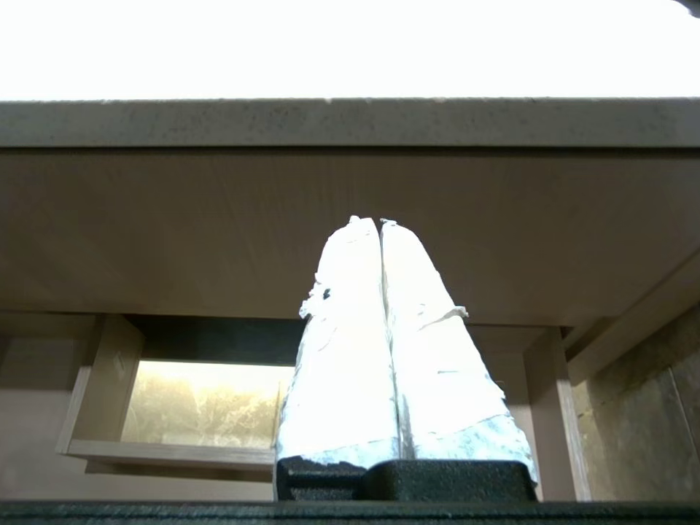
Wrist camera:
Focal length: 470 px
camera proximity point (106,21) vs point (208,249): point (106,21)
point (572,110) distance from lens: 26 cm
point (453,127) range from camera: 27 cm
point (242,215) range from camera: 38 cm
far object point (511,157) vs point (585,485): point (585,485)
